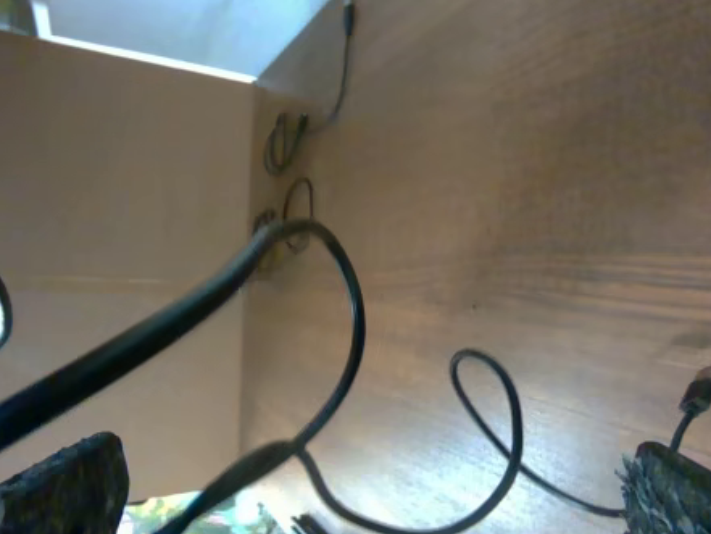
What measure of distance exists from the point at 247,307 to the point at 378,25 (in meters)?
0.605

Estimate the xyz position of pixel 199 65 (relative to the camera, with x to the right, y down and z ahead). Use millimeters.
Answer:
(-305, -395, 1044)

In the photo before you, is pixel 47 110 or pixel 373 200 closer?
pixel 373 200

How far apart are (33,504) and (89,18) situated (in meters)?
1.008

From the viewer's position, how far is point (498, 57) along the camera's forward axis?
0.433 meters

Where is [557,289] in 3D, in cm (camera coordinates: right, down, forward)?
(14.3, 1.6, 36.4)

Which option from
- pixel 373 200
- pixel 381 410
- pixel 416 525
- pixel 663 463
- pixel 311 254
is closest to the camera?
pixel 663 463

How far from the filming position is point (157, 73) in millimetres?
1010

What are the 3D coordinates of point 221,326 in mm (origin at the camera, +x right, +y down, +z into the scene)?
(-263, 119, 1052)

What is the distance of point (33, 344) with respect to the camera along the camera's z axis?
3.021 ft

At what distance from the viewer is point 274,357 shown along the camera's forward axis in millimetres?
894

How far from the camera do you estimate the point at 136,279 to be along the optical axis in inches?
38.93

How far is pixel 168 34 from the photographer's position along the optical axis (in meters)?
0.923

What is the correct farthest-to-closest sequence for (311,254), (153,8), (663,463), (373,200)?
(153,8), (311,254), (373,200), (663,463)

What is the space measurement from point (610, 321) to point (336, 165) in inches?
18.27

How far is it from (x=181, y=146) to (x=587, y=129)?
846mm

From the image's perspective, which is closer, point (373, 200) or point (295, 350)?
point (373, 200)

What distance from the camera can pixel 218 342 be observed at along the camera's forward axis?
104.9 centimetres

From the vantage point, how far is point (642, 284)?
306mm

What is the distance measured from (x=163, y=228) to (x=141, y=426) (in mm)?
374

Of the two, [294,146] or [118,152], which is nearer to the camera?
[294,146]

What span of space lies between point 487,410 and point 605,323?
0.134 meters

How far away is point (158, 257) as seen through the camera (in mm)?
1004
